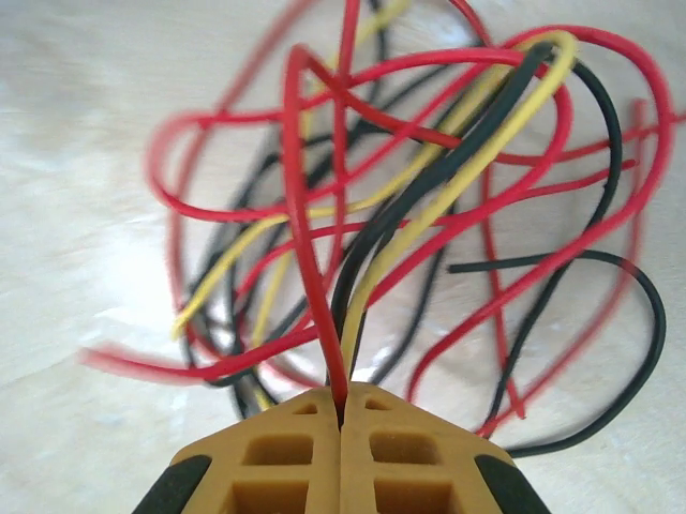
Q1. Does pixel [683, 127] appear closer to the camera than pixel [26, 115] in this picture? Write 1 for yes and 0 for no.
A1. 1

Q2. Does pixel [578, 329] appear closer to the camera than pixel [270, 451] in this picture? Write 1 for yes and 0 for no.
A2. 0

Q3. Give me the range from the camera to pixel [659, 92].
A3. 14.2 cm

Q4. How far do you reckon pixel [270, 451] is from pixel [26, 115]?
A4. 17.3 cm

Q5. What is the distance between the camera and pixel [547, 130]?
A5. 14.8 cm

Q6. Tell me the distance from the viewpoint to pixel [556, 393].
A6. 15.8 cm

